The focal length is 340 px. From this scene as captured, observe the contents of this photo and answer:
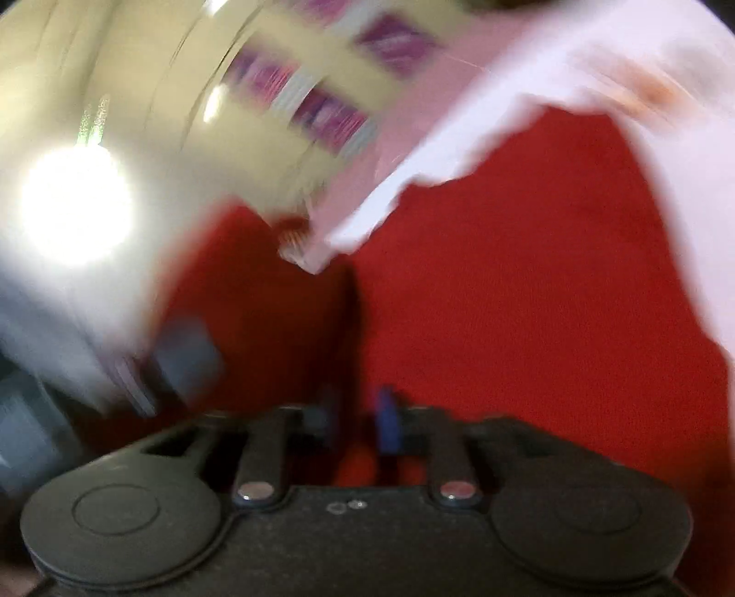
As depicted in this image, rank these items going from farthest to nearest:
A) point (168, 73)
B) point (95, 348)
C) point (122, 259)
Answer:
point (168, 73) > point (122, 259) > point (95, 348)

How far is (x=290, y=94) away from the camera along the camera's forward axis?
79.64 inches

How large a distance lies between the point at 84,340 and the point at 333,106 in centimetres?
211.1

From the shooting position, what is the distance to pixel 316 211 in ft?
6.956

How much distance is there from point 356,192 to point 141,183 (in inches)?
56.30

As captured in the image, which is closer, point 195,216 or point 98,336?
point 98,336

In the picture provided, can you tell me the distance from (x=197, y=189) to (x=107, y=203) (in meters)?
0.702

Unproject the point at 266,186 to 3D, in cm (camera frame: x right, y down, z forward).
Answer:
(-75.7, -101.9, 253.3)

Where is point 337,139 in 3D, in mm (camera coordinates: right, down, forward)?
(-175, -1282, 2287)

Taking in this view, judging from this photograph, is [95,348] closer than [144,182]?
Yes

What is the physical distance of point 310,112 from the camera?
2.126m

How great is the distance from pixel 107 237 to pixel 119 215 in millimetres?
193

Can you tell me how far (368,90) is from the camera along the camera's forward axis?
2019 millimetres

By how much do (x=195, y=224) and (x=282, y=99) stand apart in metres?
1.082

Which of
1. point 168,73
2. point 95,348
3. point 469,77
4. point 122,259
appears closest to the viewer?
point 469,77

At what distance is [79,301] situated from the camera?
121.4 cm

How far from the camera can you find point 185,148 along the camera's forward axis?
2.196 meters

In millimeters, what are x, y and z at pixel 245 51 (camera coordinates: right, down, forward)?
(-795, -1806, 1746)

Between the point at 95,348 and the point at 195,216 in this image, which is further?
the point at 195,216

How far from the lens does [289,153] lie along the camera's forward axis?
7.701 feet

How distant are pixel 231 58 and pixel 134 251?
4.905ft

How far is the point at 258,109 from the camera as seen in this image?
2085 mm

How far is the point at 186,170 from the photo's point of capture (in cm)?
209.5
